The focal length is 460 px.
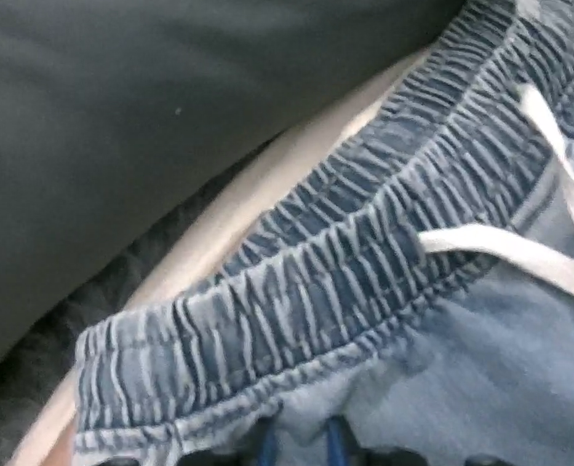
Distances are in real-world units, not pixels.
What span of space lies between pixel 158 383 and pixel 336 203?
8.9cm

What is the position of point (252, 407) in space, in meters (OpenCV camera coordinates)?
(-0.012, 0.056, 0.140)

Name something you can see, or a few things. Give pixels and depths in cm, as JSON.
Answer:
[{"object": "dark grey-green cloth", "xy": [55, 73], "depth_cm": 12.4}, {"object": "white drawstring", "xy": [570, 273], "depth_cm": 13.6}]

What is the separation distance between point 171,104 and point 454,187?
100 mm

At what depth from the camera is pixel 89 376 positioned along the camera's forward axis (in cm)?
13.8

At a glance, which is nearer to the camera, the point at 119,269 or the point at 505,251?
the point at 505,251

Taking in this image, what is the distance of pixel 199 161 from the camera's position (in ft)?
0.585

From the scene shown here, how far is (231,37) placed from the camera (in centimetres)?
14.7

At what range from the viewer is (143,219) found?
0.598 feet

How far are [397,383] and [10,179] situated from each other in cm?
15.0

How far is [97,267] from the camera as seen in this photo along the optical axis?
183 mm

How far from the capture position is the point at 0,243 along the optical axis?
13.9cm

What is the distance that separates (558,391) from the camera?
126 millimetres

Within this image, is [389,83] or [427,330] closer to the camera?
[427,330]

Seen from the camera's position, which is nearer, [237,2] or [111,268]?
[237,2]

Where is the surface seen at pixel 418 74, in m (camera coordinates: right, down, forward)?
(0.057, -0.072, 0.189)

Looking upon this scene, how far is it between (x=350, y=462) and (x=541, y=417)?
77 millimetres

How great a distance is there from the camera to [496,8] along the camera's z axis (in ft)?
0.584
